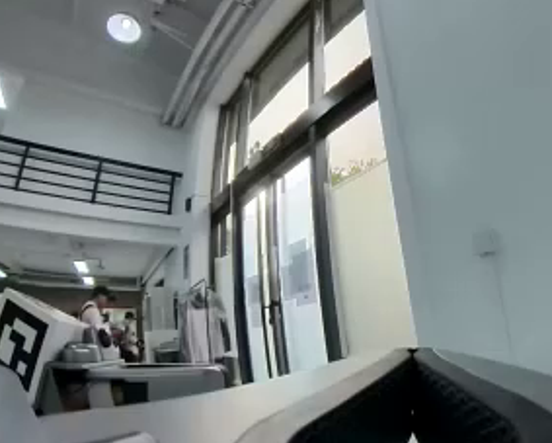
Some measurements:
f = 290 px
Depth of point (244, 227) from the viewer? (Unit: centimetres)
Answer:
367.7 cm
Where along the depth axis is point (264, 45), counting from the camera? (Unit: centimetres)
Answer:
425.4 cm
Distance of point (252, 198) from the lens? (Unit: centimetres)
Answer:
360.5 cm
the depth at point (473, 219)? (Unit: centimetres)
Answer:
88.6 cm
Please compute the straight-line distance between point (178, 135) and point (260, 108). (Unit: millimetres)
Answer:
2635 mm
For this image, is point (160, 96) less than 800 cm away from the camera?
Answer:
Yes
